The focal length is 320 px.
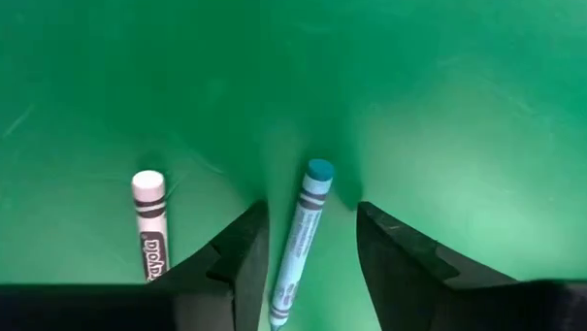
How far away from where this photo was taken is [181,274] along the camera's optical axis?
2.36 inches

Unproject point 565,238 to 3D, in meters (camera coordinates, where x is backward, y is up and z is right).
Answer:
(-0.127, -0.029, 0.110)

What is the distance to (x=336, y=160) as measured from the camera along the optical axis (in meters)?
0.097

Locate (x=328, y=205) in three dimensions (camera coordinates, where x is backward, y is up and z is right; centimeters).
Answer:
(-10.6, -1.3, 1.2)

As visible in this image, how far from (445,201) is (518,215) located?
0.032m

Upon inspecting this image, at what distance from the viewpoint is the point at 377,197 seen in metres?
0.106

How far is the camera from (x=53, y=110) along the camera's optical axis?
81 mm

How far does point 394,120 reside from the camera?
91mm

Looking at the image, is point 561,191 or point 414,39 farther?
point 561,191

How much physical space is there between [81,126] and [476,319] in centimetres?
9.9

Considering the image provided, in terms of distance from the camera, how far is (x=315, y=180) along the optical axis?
93 millimetres

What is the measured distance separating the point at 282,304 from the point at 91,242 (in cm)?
7.4

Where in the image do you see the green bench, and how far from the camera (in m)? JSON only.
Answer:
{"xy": [446, 82], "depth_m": 0.086}

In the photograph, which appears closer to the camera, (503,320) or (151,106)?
(503,320)

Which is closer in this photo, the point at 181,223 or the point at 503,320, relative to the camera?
the point at 503,320

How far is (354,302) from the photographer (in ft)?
0.458

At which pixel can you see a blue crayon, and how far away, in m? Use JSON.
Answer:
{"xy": [301, 231], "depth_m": 0.104}

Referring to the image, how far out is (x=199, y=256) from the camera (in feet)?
0.220

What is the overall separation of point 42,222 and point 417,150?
0.121 meters
